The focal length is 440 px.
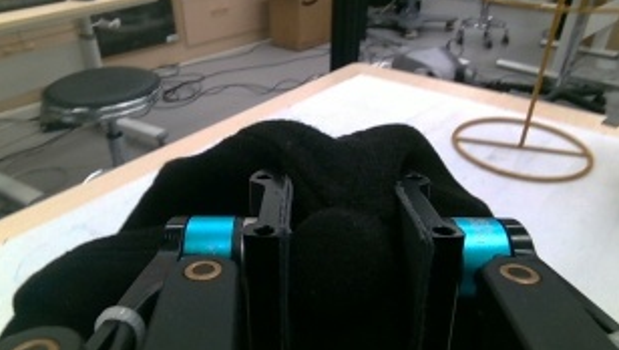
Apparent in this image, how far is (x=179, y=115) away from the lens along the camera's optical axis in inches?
81.05

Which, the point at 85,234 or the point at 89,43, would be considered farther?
the point at 89,43

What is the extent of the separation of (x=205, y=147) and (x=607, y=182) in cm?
46.3

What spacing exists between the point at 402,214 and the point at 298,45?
3028 millimetres

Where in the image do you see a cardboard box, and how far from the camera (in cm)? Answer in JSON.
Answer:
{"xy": [300, 5], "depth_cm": 285.4}

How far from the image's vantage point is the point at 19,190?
1401 millimetres

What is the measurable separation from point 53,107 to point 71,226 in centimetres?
79.8

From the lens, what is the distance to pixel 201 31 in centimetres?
277.2

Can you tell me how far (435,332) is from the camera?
81 millimetres

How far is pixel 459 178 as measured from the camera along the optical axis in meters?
0.485

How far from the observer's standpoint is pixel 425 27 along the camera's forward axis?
362.8cm

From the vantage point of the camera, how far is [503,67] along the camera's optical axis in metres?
2.823

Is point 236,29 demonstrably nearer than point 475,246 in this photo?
No

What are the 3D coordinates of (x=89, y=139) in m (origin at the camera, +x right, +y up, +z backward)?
(-0.948, 0.151, -1.832)

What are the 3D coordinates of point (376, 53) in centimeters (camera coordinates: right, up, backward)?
(45.5, 82.8, -299.7)

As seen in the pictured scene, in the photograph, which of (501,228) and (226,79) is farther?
(226,79)

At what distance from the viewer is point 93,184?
1.532ft

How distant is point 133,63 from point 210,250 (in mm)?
2720
